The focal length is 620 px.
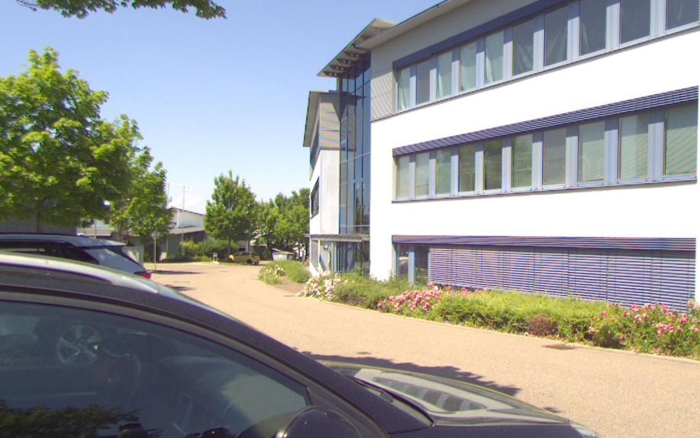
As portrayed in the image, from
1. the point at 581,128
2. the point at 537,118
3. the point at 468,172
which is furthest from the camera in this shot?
the point at 468,172

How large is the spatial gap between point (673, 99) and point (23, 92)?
2121 cm

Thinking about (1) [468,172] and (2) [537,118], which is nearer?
(2) [537,118]

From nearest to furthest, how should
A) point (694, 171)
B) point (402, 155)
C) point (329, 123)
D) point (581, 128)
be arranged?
point (694, 171), point (581, 128), point (402, 155), point (329, 123)

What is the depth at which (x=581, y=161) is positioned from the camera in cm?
1607

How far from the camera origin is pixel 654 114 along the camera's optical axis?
46.5 ft

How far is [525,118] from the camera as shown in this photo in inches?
694

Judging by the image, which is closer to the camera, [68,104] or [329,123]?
[68,104]

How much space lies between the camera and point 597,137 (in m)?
16.0

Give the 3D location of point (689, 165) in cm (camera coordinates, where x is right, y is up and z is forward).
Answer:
(767, 116, 1350)

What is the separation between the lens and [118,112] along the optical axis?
4141cm

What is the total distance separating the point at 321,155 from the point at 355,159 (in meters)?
1.84

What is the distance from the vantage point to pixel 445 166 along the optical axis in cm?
2125

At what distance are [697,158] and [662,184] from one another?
2.98 feet

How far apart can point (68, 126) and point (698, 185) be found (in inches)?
818

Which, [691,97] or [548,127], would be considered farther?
[548,127]

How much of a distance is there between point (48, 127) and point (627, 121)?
20.0 metres

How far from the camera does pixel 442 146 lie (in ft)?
69.9

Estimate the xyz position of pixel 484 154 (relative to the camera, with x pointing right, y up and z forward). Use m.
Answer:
(4.30, 1.96, 19.33)

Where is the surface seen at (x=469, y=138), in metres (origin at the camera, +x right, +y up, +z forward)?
(3.91, 2.48, 19.81)

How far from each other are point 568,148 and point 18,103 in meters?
18.9

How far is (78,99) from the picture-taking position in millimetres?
23508

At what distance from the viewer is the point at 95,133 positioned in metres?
25.1
